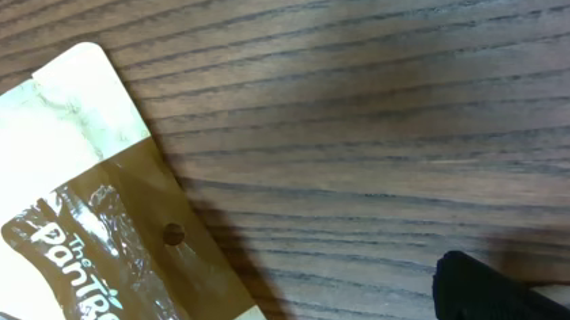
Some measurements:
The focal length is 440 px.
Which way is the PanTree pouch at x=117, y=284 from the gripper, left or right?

left

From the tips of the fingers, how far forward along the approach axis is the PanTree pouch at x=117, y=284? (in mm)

38 mm

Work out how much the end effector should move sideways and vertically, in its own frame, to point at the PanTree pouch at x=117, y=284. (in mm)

36 mm to the left, 44 mm down

